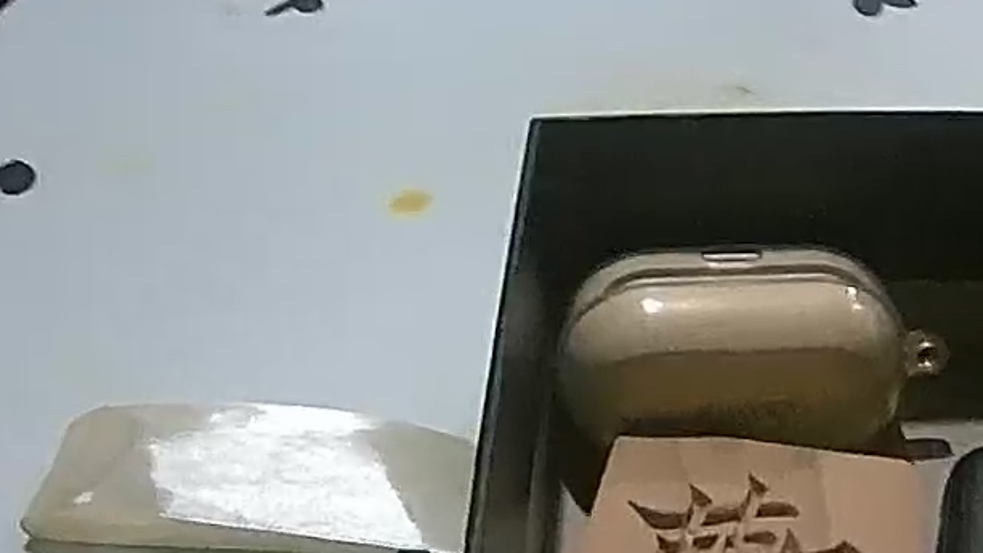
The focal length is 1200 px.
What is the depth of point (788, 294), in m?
0.24
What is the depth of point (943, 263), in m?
0.26
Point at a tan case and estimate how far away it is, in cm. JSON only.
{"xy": [772, 345], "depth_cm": 23.6}
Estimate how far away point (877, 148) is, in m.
0.25
